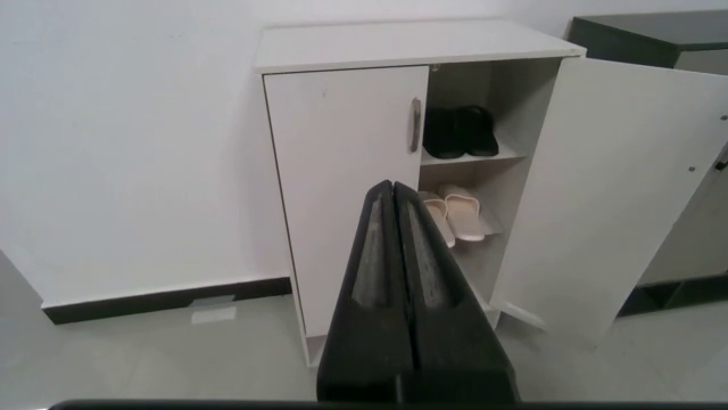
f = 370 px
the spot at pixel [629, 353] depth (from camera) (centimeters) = 99
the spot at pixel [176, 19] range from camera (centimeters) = 66
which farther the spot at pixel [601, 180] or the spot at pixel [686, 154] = spot at pixel [601, 180]
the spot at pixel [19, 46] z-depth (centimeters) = 64
